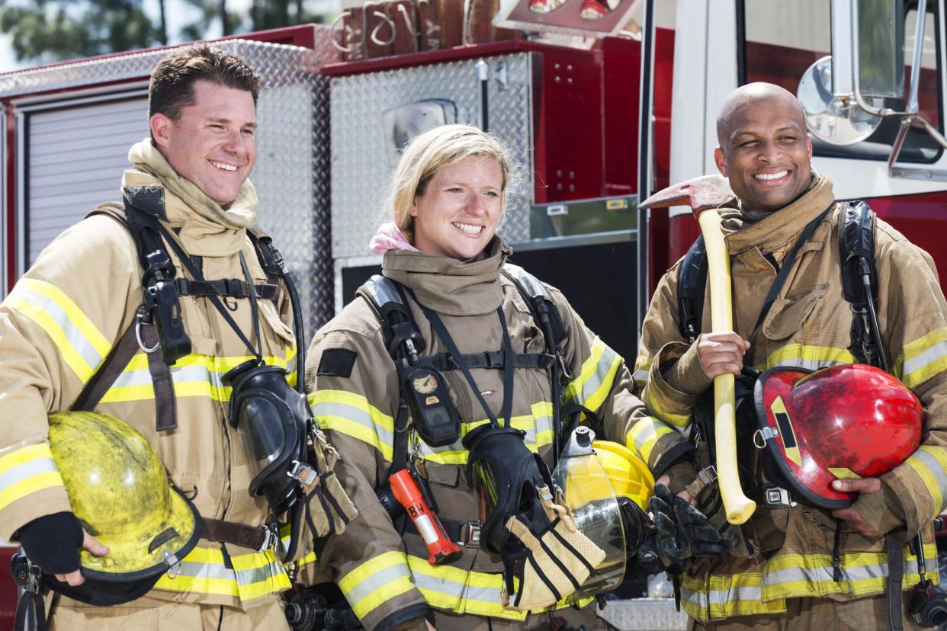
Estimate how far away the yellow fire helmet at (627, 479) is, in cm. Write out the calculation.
Endpoints: (612, 441), (645, 510)
Real size: about 21.4 cm
Size in the image = sqrt((645 - 612)^2 + (510 - 441)^2) = 76 px
Focal length: about 2370 px
Distance from the camera = focal length * real size / size in the image = 2370 * 21.4 / 76 = 667.3 cm
